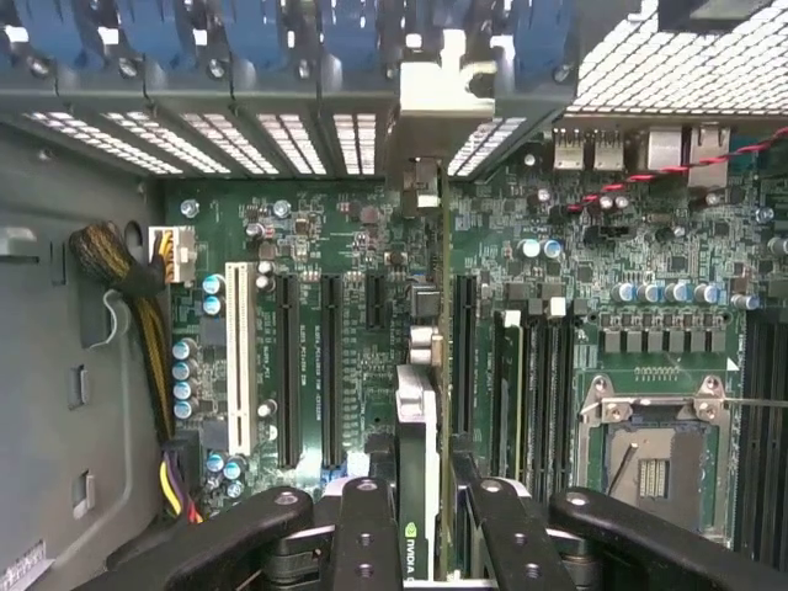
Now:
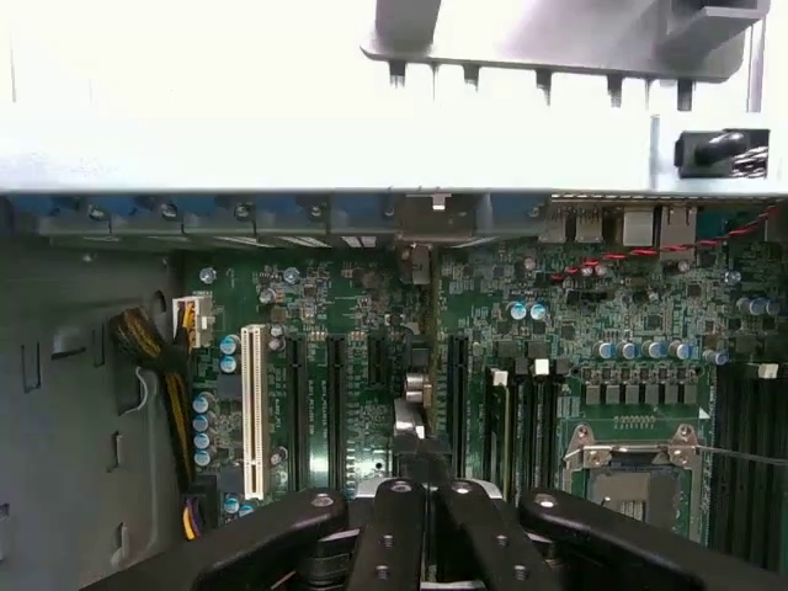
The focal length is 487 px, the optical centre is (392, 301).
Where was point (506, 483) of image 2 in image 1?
[518, 441]
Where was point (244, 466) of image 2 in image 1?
[229, 417]
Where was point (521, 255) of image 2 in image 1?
[534, 188]
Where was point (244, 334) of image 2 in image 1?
[229, 270]
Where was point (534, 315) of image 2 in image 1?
[549, 253]
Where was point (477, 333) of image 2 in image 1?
[485, 273]
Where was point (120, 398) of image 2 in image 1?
[85, 331]
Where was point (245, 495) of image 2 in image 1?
[230, 451]
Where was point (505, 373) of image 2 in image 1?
[518, 313]
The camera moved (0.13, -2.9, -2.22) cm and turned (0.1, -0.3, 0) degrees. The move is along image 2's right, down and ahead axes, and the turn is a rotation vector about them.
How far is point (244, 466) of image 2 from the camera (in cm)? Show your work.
Match in image 1: (229, 417)
Lens distortion: small
Corrected for the turn = (229, 417) rotated by (-0.1, 0.3, 0) degrees = (232, 418)
Disparity in y = 418 - 466 = -48 px
Pixels from centre = 418 - 301 = 117 px
Depth = (focal length * move down - pixels from centre * move ahead) / disparity = (487 * (-2.9) - 117 * (-2.22)) / (-48) = (-1412.3 - (-259.74)) / (-48) = -1152.56 / (-48) = 24.0 cm
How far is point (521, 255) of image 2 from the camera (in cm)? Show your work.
Match in image 1: (534, 188)
Lens distortion: small
Corrected for the turn = (534, 188) rotated by (-0.1, 0.3, 0) degrees = (537, 189)
Disparity in y = 189 - 255 = -66 px
Pixels from centre = 189 - 301 = -112 px
Depth = (focal length * move down - pixels from centre * move ahead) / disparity = (487 * (-2.9) - (-112) * (-2.22)) / (-66) = (-1412.3 - 248.64) / (-66) = -1660.94 / (-66) = 25.2 cm
